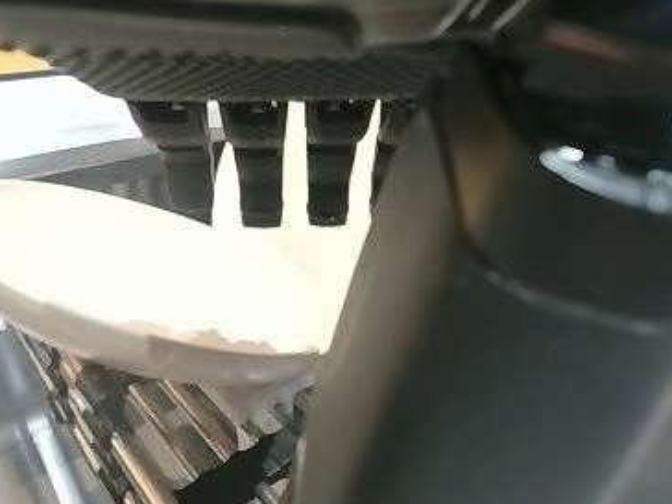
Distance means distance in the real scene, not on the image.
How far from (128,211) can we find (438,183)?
31.6cm

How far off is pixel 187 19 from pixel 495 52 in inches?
1.26

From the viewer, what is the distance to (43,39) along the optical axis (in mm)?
61

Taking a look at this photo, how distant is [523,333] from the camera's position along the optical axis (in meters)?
0.05

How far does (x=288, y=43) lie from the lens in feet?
0.21

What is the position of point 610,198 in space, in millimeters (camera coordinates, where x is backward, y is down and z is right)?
(-48, -4, 23)

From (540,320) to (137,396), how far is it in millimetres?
229

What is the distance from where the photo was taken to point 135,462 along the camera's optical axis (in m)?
0.22

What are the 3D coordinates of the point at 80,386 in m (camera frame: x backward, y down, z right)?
(-0.257, 0.063, -0.120)

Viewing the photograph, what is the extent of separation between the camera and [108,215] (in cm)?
33.0

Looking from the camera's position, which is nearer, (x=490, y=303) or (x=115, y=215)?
(x=490, y=303)

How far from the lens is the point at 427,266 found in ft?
0.18

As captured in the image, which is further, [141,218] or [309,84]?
[141,218]

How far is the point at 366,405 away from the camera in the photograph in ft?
0.21

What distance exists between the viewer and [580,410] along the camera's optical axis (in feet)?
0.18

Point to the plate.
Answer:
[128, 276]

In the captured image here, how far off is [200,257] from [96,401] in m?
0.12

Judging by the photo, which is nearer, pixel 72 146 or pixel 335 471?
pixel 335 471
